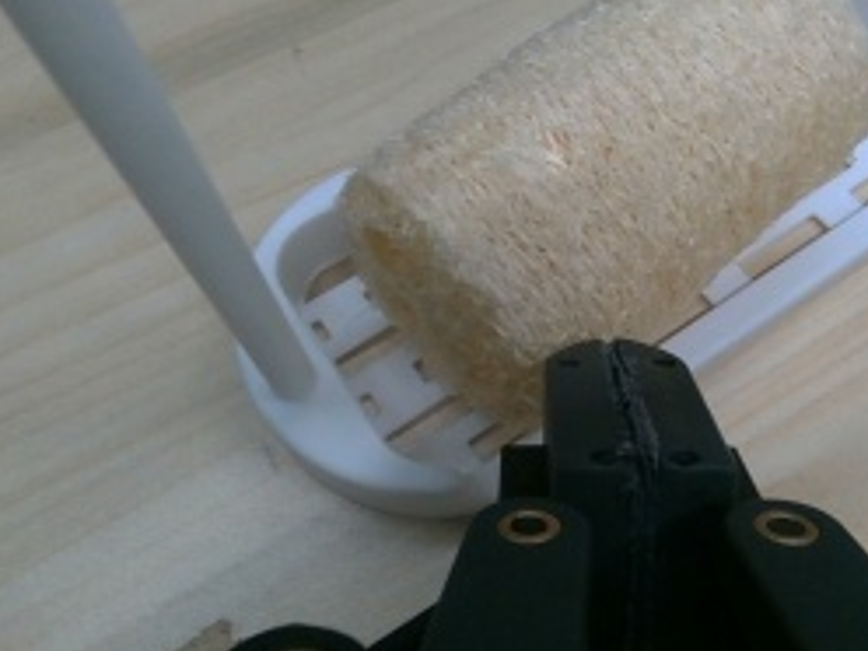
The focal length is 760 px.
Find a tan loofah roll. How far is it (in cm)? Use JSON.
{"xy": [565, 197], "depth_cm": 10.3}
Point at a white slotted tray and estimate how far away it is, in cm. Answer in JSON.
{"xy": [386, 456], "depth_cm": 11.7}
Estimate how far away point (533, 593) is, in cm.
6.2
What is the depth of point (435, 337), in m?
0.115
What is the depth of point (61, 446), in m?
0.132
